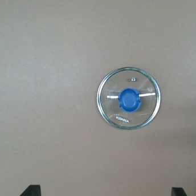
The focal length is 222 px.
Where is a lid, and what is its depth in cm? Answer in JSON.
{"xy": [129, 98], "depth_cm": 55.4}
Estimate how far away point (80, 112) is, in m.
0.616
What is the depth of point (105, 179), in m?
0.641
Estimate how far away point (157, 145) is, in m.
0.630
